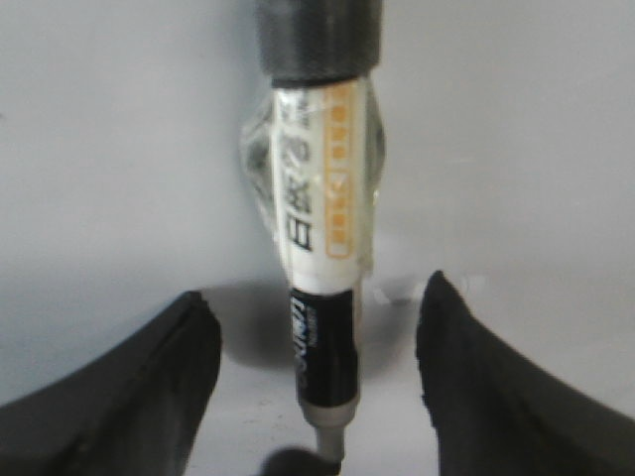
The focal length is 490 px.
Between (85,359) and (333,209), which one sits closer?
(333,209)

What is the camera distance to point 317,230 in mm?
85

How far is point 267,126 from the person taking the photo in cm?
8.9

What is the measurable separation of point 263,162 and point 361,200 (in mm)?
22

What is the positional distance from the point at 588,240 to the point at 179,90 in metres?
0.112

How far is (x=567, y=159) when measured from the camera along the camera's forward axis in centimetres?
12.0

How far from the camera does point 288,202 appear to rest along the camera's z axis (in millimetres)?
85

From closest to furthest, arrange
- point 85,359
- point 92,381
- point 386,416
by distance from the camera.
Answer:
point 92,381 → point 85,359 → point 386,416

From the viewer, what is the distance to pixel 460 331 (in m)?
0.098

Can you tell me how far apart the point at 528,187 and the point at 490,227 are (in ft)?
0.044

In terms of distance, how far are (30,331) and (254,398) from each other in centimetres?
6.2

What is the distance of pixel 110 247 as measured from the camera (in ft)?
0.379

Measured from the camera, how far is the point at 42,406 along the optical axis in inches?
2.84

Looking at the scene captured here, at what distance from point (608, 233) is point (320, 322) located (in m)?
0.089

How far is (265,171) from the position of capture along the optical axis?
0.309 feet

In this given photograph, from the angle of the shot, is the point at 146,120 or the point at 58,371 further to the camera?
the point at 58,371

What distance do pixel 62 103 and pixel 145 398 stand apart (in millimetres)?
60

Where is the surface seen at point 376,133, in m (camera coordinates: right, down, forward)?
(0.011, -0.016, 0.092)

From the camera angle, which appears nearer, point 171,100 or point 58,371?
point 171,100

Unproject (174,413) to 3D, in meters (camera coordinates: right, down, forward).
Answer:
(-0.029, 0.040, 0.099)

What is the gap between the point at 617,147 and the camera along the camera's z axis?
0.396ft

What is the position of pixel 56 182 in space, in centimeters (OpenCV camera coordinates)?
(-5.7, -0.7, 10.7)

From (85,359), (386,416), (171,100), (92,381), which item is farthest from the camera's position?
(386,416)
